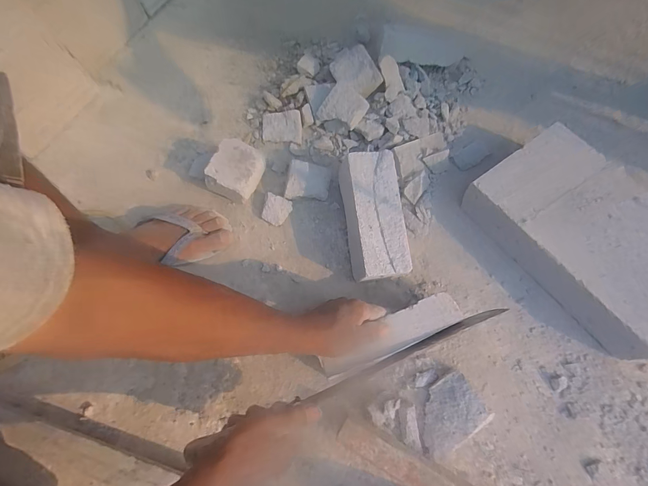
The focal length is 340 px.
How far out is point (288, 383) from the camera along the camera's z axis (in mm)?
494

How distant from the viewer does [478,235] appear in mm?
569

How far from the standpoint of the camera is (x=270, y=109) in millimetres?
656

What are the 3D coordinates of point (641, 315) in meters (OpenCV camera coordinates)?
(0.427, 0.098, 0.452)

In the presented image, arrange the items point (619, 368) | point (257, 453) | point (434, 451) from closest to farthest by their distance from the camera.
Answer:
point (257, 453) < point (434, 451) < point (619, 368)

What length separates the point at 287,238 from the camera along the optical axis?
57.8 centimetres

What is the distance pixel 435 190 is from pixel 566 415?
0.385m

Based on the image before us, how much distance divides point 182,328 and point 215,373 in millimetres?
249

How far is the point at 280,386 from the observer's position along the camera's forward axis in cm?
49.3

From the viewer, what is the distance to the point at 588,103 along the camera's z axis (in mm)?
673

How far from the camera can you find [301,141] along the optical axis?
64.0cm

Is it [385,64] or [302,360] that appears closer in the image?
[302,360]

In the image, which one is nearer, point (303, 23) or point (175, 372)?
point (175, 372)

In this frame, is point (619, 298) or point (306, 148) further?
point (306, 148)

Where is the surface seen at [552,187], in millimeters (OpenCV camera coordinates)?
(354, -86, 521)

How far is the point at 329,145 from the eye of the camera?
63.6 centimetres

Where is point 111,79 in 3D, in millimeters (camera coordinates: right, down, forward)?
(-449, -345, 709)

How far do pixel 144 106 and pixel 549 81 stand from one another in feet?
2.733

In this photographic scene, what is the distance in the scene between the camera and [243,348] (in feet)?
1.087

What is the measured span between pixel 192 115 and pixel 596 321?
806mm

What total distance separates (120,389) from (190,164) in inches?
15.44

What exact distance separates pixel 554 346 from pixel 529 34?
64.8cm

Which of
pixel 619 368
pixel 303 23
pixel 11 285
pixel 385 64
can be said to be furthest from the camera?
pixel 303 23
